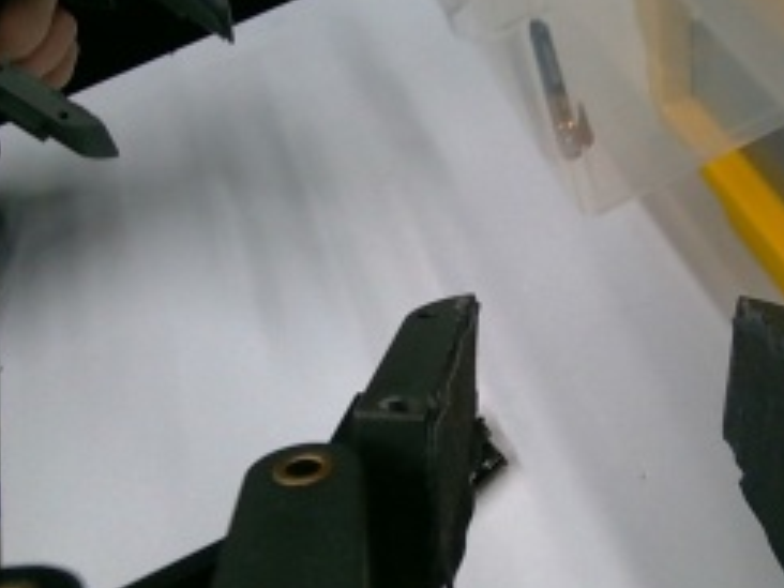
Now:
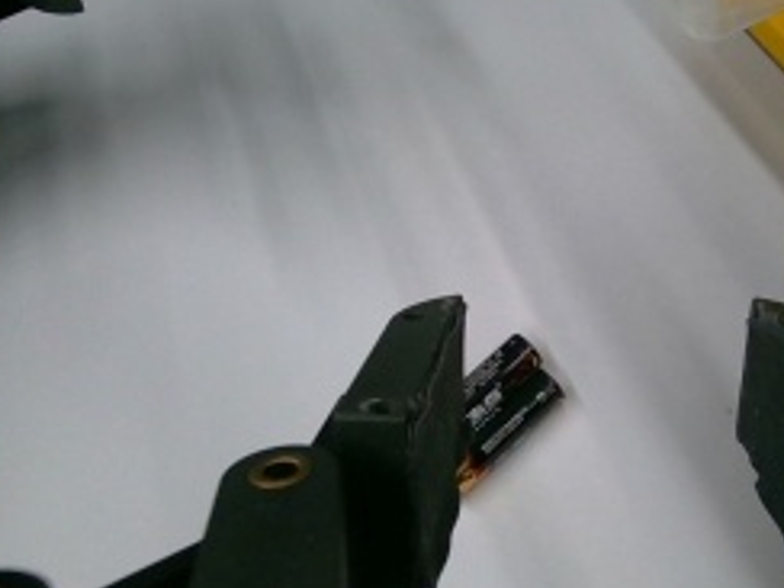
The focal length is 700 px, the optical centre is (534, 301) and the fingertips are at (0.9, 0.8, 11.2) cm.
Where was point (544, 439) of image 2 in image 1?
[492, 497]
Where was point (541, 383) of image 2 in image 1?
[487, 454]
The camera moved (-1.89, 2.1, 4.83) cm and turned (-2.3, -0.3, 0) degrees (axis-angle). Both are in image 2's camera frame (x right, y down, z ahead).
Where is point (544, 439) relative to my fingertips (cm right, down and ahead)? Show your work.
Match in image 1: (492, 497)
Lens distortion: small
With the camera's turn undone = (492, 497) rotated by (2.3, 0.3, 0) degrees = (496, 467)
Shift in x = 496 - 544 = -48 px
Pixels from centre = 496 - 534 = -38 px
Depth = (focal length * move right - pixels from centre * move ahead) / shift = (700 * (-1.89) - (-38) * 4.83) / (-48) = (-1323 - (-183.54)) / (-48) = -1139.46 / (-48) = 23.7 cm
Right of the camera = (x - centre x) * depth / focal length = (544 - 534) * 23.7 / 700 = 0.3 cm
Down from the camera = (y - centre y) * depth / focal length = (439 - 301) * 23.7 / 700 = 4.7 cm
From the fingertips = (right, down, depth) - fingertips = (0.3, 4.7, 23.7) - (0.9, 0.8, 11.2) = (-0.6, 3.9, 12.5) cm
Between the fingers? no
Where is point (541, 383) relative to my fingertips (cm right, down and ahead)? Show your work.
Match in image 1: (487, 454)
Lens distortion: small
With the camera's turn undone = (487, 454) rotated by (2.3, 0.3, 0) degrees = (491, 425)
Shift in x = 491 - 541 = -50 px
Pixels from centre = 491 - 534 = -43 px
Depth = (focal length * move right - pixels from centre * move ahead) / shift = (700 * (-1.89) - (-43) * 4.83) / (-50) = (-1323 - (-207.69)) / (-50) = -1115.31 / (-50) = 22.3 cm
Right of the camera = (x - centre x) * depth / focal length = (541 - 534) * 22.3 / 700 = 0.2 cm
Down from the camera = (y - centre y) * depth / focal length = (383 - 301) * 22.3 / 700 = 2.6 cm
From the fingertips = (right, down, depth) - fingertips = (0.2, 2.6, 22.3) - (0.9, 0.8, 11.2) = (-0.7, 1.8, 11.1) cm
Between the fingers? no
